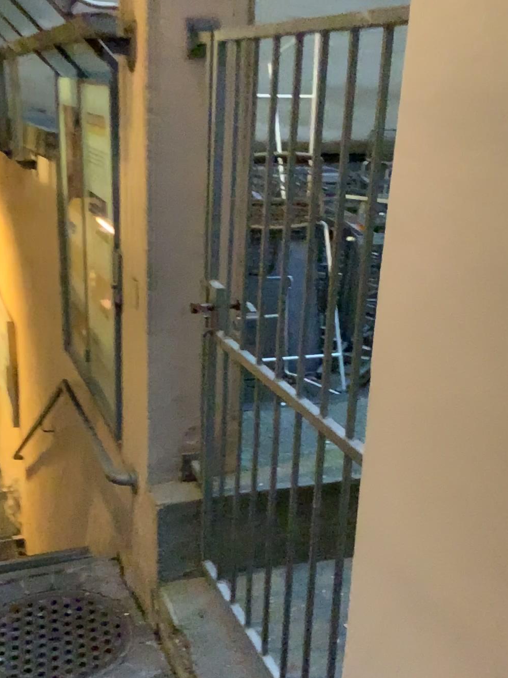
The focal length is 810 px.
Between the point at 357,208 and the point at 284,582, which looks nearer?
the point at 357,208

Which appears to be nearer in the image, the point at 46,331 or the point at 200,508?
the point at 200,508

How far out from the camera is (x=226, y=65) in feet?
7.57

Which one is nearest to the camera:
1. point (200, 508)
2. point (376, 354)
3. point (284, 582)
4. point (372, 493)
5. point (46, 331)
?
point (376, 354)

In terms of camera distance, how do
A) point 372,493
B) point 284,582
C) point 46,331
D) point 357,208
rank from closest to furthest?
point 372,493 → point 357,208 → point 284,582 → point 46,331

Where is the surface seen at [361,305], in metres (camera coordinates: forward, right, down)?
(1.69, 0.22, -0.07)

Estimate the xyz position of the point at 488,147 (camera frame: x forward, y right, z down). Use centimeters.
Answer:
(100, 28, -23)

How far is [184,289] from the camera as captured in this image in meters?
2.55

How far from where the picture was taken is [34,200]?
447 cm

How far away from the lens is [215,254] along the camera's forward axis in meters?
2.47

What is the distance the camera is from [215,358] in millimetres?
2676

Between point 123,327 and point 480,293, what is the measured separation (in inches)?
77.5

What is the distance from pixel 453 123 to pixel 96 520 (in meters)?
2.98

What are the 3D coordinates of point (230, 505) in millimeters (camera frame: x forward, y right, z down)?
(2734, -79, 561)

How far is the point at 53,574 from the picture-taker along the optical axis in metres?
3.17

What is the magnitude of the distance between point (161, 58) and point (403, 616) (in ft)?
5.74

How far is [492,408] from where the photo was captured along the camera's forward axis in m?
1.02

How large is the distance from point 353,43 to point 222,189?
0.85m

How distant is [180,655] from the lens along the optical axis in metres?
2.52

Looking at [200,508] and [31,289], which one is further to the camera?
[31,289]

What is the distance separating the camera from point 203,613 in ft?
8.61

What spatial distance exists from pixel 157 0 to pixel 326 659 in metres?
1.88

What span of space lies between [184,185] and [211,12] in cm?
49
